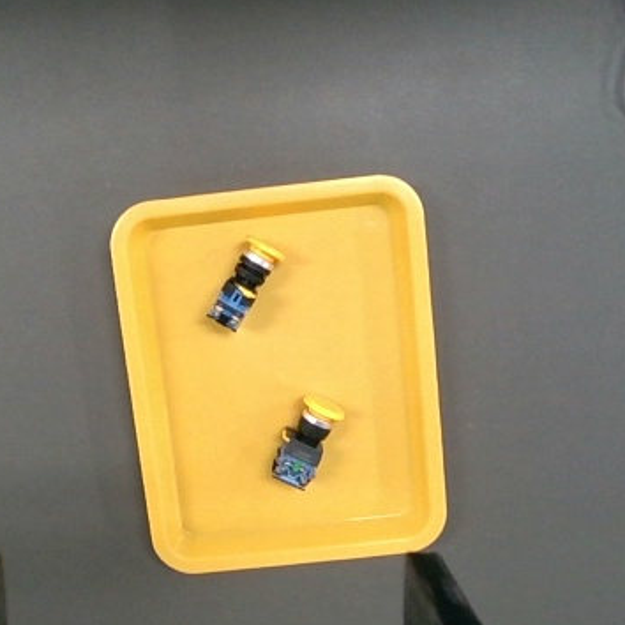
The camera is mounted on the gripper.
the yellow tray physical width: 0.26 m
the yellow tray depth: 0.61 m
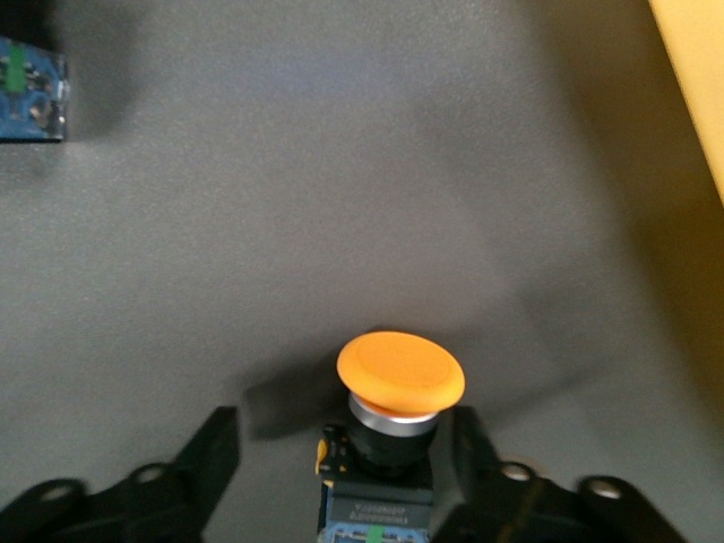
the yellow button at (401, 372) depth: 0.13 m
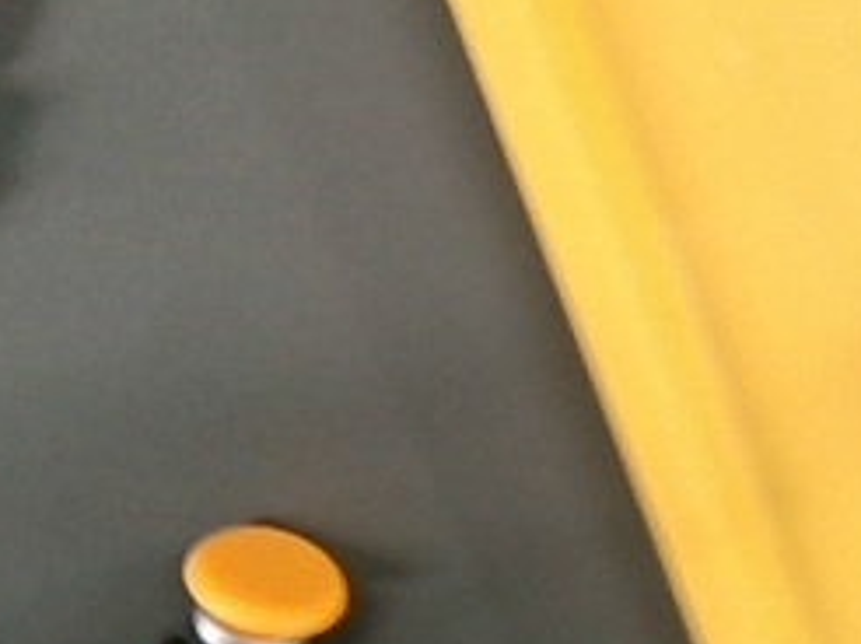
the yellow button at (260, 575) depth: 0.33 m
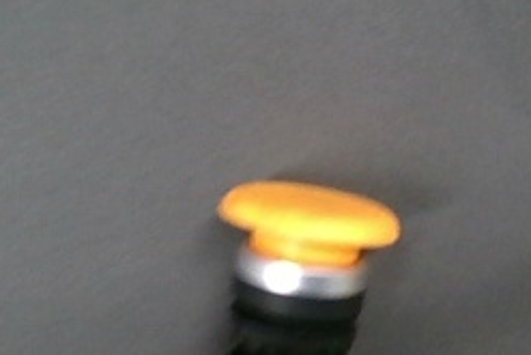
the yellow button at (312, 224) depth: 0.17 m
